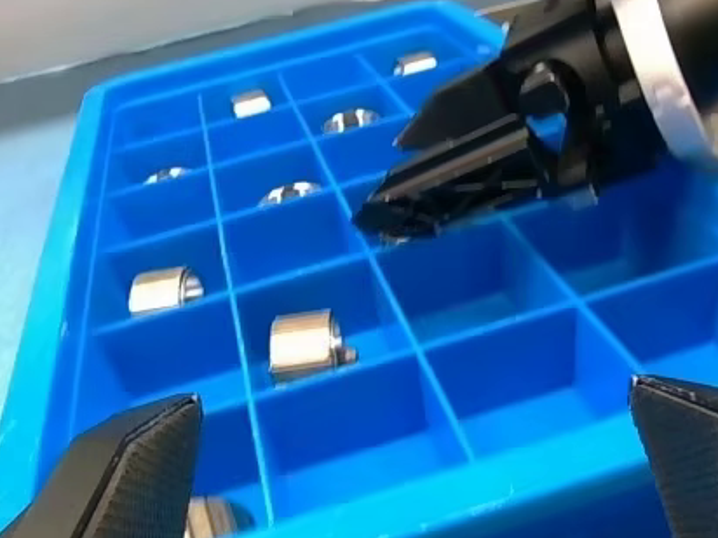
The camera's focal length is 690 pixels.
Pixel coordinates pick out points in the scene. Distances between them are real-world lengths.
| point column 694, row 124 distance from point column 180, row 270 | 7.2 in |
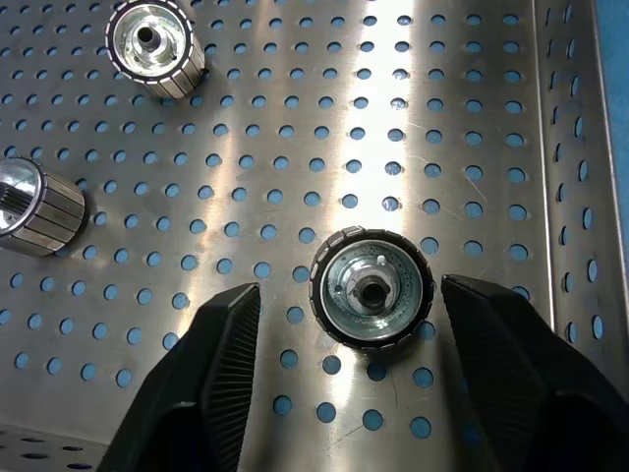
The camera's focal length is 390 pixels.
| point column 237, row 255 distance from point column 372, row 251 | 2.1 in |
